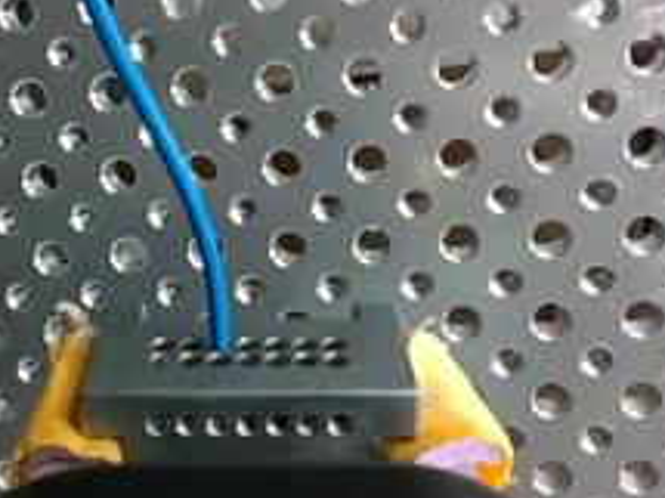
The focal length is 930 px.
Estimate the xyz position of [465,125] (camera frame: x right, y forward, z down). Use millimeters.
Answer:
(30, 215, -28)

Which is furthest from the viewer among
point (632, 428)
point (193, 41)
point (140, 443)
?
point (632, 428)

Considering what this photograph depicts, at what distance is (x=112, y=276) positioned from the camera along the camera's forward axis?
22.9cm

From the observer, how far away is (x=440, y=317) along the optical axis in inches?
8.95

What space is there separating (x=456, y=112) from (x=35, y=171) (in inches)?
4.05

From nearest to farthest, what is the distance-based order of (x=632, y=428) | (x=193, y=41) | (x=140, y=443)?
(x=140, y=443) → (x=193, y=41) → (x=632, y=428)

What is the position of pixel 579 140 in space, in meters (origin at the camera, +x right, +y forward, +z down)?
(0.055, 0.215, -0.024)

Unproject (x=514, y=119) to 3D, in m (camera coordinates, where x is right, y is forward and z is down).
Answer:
(0.041, 0.214, -0.029)

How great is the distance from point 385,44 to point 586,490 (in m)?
0.119

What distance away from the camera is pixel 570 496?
0.238 meters

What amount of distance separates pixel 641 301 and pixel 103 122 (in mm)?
133

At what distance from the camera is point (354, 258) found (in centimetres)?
22.4

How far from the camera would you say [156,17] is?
0.693 ft

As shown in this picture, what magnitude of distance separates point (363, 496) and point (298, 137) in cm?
14.3

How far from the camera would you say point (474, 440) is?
0.118m

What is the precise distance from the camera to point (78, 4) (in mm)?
211

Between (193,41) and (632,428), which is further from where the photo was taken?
(632,428)

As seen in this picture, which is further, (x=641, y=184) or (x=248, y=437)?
(x=641, y=184)

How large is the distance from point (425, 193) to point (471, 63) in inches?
1.22

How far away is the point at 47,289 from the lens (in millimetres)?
231

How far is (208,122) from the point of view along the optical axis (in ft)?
0.712

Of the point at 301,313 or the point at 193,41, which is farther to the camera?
the point at 301,313

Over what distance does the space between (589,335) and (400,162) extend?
0.060 m
